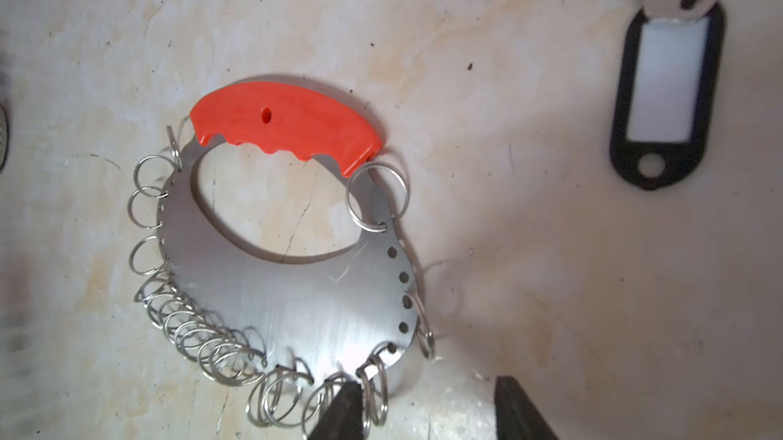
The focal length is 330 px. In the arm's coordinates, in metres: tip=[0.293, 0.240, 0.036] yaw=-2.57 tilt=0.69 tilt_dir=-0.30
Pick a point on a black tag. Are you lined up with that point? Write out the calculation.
Black tag: pixel (667, 88)
Going straight down, the gripper lands at: (455, 375)
Error right in the image ≈ 0.063 m
Error up in the image ≈ 0.083 m
Image right, in the arm's axes = (cos(yaw), sin(yaw)) = (cos(-2.57), sin(-2.57)) = (-0.841, -0.541)
Image up, in the arm's axes = (-sin(yaw), cos(yaw)) = (0.541, -0.841)
Move = error right × image right + error up × image up = 0.063 × (-0.841, -0.541) + 0.083 × (0.541, -0.841) = (-0.008, -0.104) m
Goal = tip + move = (0.293, 0.240) + (-0.008, -0.104) = (0.285, 0.136) m
Length of the move = √((-0.008)² + (-0.104)²) = 0.104 m
Lined up (within 0.02 m)? 0.104 ≥ 0.02, so no
